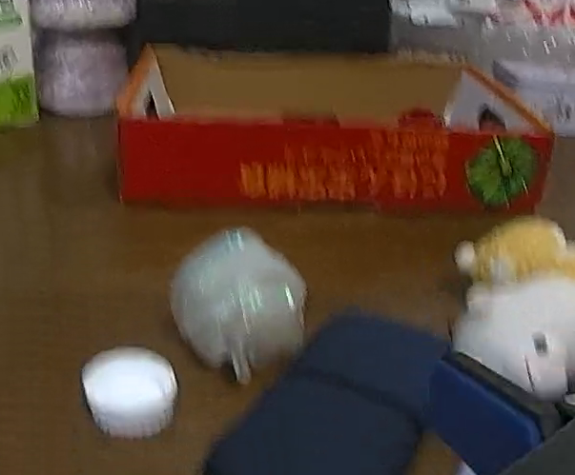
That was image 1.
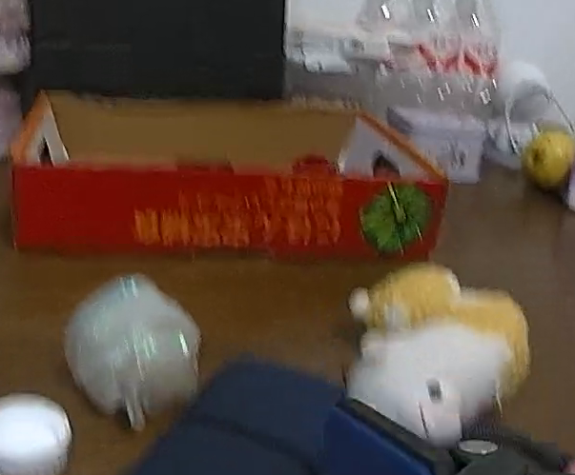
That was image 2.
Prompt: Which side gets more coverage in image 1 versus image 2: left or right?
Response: Left

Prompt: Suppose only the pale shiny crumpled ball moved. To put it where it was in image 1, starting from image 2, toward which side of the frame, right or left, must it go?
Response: Right

